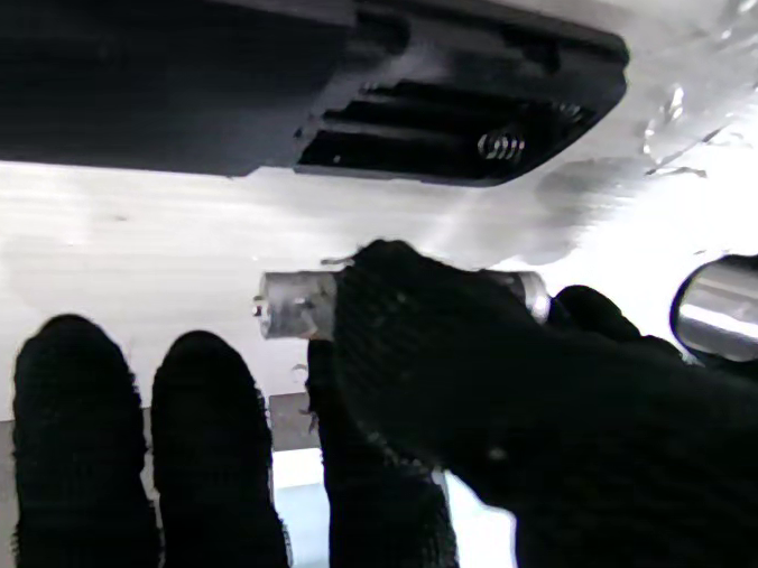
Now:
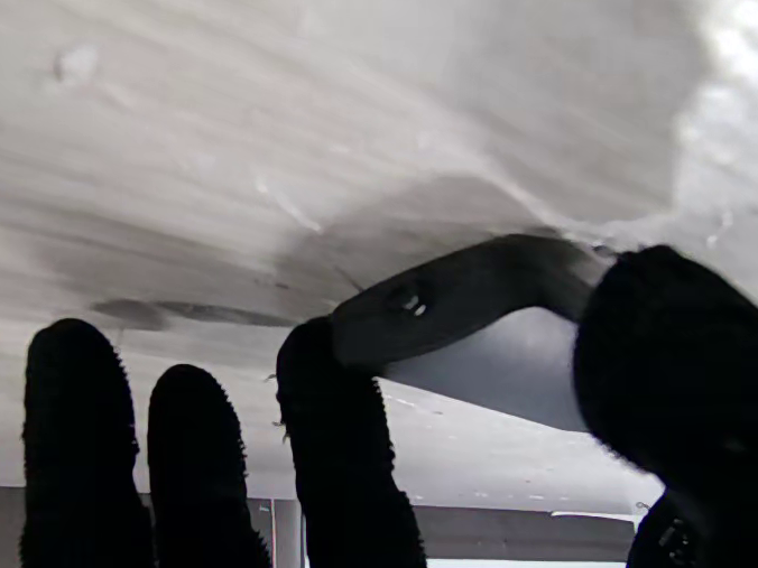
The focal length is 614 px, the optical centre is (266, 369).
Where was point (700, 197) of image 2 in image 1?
out of view
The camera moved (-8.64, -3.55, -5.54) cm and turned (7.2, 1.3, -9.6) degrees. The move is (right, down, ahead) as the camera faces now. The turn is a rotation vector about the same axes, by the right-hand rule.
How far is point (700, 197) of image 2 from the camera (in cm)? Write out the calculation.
Match in image 1: out of view, so can't triangulate
Estimated depth ≈ 7.8 cm
